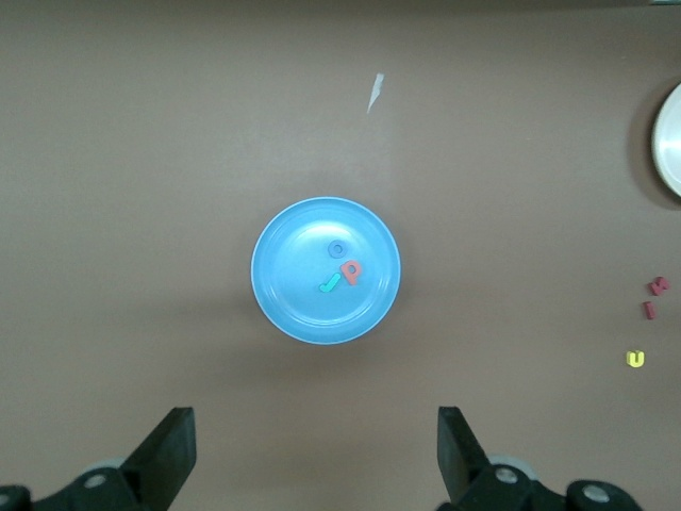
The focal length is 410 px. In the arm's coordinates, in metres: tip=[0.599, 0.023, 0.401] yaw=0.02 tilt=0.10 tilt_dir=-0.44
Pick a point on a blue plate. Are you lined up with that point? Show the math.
Blue plate: pixel (325, 265)
Where the gripper would land: (309, 267)
Offset right in the image ≈ 0.021 m
Offset up in the image ≈ 0.002 m
Image right, in the arm's axes = (cos(yaw), sin(yaw)) = (cos(0.02), sin(0.02)) = (1.000, 0.020)
Image up, in the arm's axes = (-sin(yaw), cos(yaw)) = (-0.020, 1.000)
Move = offset right × image right + offset up × image up = 0.021 × (1.000, 0.020) + 0.002 × (-0.020, 1.000) = (0.021, 0.002) m
Goal = tip + move = (0.599, 0.023) + (0.021, 0.002) = (0.620, 0.025) m
Distance to move = √(0.021² + 0.002²) = 0.021 m
Lined up (within 0.02 m)? 0.021 ≥ 0.02, so no
